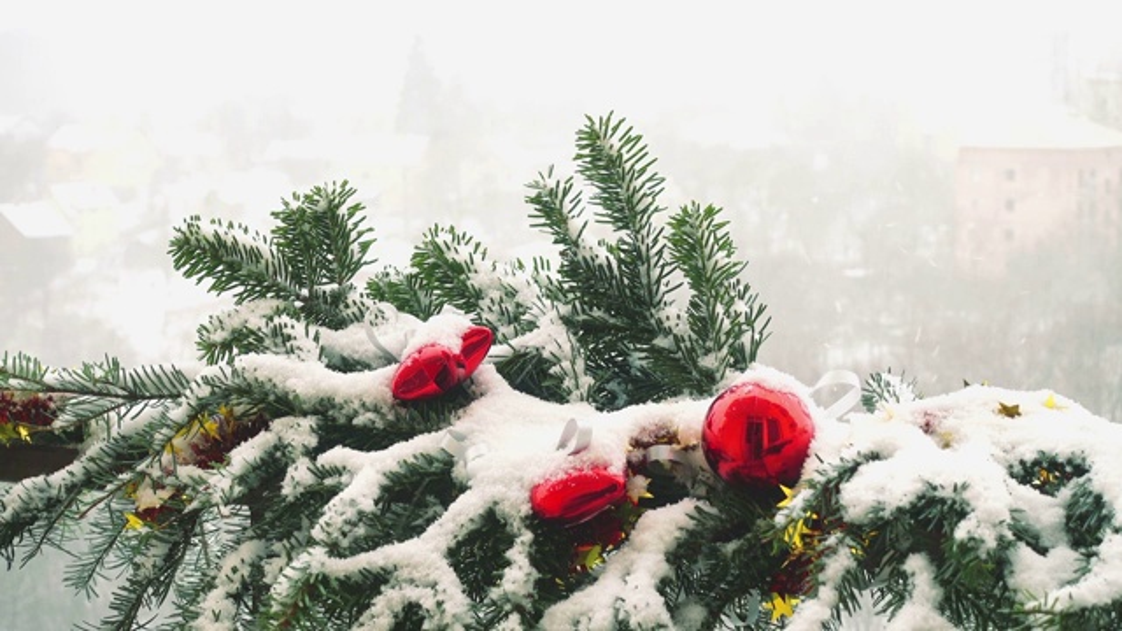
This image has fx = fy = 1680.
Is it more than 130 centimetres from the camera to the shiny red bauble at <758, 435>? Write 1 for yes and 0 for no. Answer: 0
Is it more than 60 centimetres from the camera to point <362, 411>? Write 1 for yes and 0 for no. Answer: 1
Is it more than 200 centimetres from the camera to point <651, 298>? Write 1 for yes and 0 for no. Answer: 0
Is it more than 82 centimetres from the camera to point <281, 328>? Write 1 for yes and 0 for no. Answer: 1
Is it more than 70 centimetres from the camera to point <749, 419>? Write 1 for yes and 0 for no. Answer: 1
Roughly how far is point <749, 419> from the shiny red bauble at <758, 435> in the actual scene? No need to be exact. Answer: Approx. 0.01 metres
